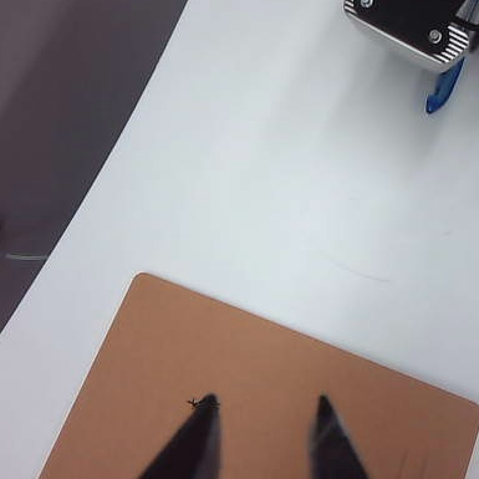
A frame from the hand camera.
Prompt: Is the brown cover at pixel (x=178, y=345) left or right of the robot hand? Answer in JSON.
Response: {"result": "left"}

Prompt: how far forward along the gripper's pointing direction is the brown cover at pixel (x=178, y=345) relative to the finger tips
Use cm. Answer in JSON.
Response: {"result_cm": 22}

